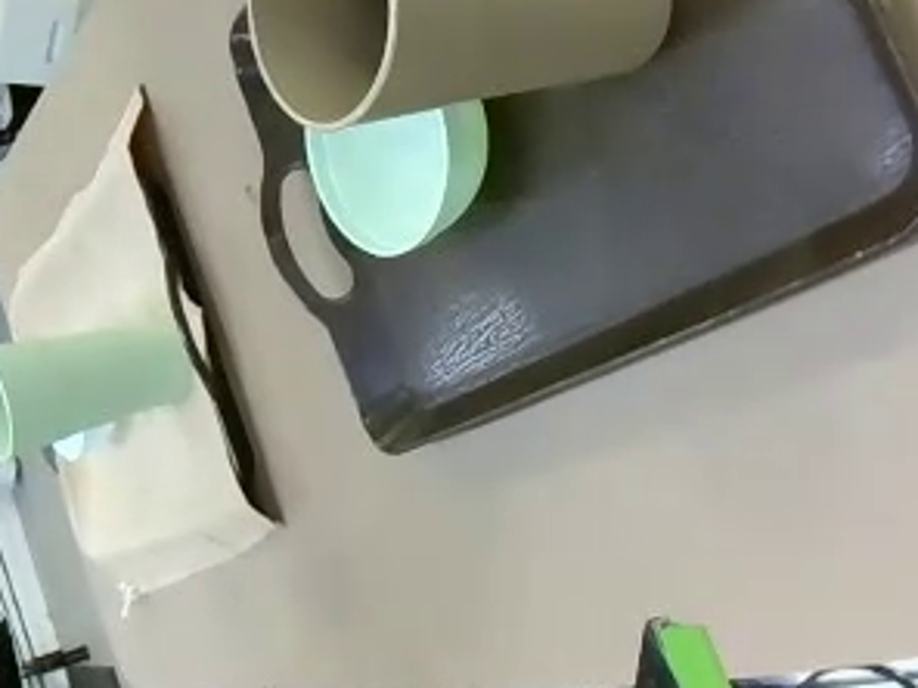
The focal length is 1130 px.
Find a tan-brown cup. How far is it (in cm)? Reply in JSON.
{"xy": [538, 4], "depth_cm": 38.3}
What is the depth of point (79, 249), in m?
0.97
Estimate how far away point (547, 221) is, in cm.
52.8
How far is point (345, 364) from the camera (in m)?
0.66
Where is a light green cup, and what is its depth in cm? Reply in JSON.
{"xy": [41, 392], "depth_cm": 78.3}
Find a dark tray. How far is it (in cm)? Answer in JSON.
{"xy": [655, 199], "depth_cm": 47.1}
